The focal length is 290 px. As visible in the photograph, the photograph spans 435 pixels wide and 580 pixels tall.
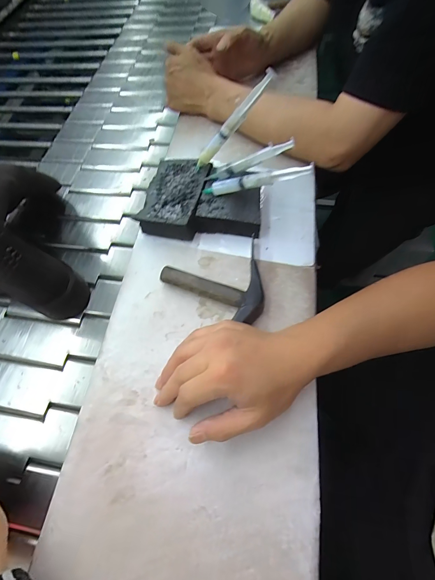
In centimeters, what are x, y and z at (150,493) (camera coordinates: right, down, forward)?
(-6.5, 19.5, 28.2)

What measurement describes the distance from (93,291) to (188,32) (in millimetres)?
929

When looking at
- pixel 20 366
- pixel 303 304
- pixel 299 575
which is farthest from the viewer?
pixel 20 366

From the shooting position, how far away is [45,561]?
10.35 inches

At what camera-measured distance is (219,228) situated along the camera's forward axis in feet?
1.32

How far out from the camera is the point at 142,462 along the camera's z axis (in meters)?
0.29

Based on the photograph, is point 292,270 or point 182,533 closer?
point 182,533

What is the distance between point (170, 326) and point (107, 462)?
0.503 feet

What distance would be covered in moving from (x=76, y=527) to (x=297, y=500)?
0.21 metres

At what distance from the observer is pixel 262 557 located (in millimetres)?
256

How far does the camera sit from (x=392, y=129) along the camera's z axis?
41.5 centimetres

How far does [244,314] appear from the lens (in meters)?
0.34

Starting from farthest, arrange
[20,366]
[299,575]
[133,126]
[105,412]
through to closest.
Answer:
[133,126] → [20,366] → [105,412] → [299,575]

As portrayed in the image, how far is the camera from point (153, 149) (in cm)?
61.2

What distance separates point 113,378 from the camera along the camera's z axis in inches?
13.17

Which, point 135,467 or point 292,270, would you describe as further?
point 292,270

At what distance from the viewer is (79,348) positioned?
415 millimetres

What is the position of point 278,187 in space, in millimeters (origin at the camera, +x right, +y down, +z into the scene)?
(87, -147, 423)

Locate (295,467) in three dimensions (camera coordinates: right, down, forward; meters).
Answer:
(0.076, 0.173, 0.287)

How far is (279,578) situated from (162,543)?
0.10 metres

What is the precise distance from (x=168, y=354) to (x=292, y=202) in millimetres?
274

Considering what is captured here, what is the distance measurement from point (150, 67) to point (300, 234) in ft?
2.24

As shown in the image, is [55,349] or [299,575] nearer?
[299,575]
